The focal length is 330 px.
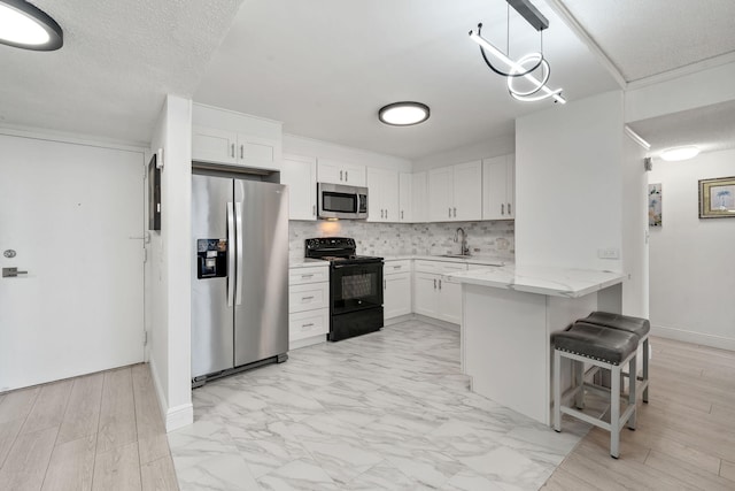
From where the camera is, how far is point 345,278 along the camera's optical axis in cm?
397

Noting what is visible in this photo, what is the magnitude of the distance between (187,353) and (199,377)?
2.10 ft

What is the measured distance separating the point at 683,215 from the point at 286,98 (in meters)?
4.67

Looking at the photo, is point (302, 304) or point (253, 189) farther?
point (302, 304)

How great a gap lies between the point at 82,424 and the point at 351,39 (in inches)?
122

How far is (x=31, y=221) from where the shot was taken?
2.80m

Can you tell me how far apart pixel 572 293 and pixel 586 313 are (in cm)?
109

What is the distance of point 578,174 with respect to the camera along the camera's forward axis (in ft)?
9.51

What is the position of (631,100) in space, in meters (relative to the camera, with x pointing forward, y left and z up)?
(2.68, -2.16, 1.18)

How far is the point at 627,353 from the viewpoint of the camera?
6.28ft

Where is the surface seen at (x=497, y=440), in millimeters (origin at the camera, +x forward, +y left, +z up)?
(1988, -793, -1187)

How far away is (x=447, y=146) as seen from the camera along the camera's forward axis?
446 centimetres

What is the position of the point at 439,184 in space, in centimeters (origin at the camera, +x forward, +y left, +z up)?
(479, -105, 89)

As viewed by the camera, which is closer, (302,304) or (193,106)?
(193,106)

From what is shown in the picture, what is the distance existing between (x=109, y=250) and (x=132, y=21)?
249 centimetres

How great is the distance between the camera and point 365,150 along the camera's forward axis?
464cm

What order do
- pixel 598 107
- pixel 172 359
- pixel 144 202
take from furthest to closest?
pixel 144 202 > pixel 598 107 > pixel 172 359

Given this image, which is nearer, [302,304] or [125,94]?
[125,94]

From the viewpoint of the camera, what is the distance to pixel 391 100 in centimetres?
290

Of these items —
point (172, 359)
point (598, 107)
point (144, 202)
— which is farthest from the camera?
point (144, 202)

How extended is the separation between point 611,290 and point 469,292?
1.32 meters

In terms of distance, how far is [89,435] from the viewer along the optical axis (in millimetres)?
2098

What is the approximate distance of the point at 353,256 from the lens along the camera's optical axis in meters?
4.43
